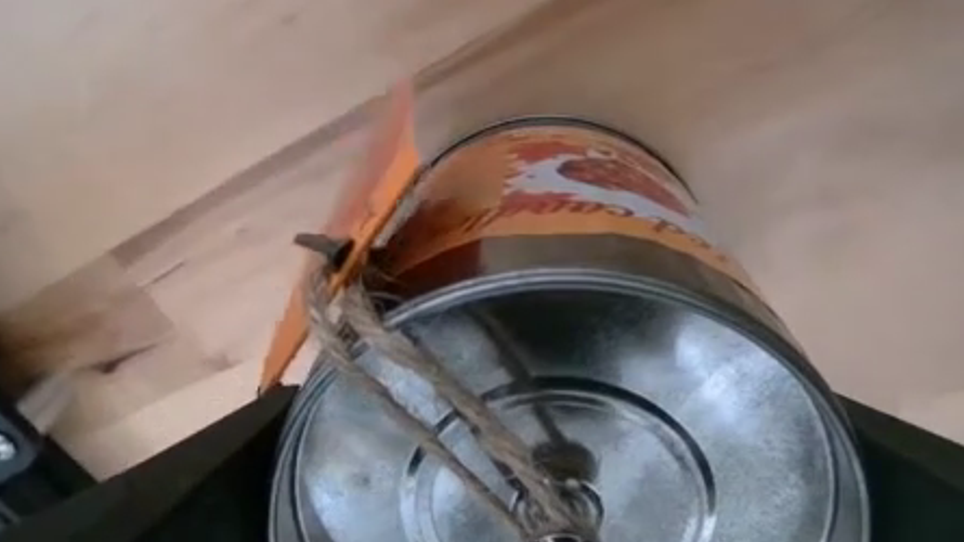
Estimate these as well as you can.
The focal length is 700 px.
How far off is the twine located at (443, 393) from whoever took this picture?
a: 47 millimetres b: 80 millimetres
b
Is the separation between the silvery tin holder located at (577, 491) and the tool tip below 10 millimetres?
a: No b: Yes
a
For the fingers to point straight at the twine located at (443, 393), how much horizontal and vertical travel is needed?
15 millimetres left, 18 millimetres up
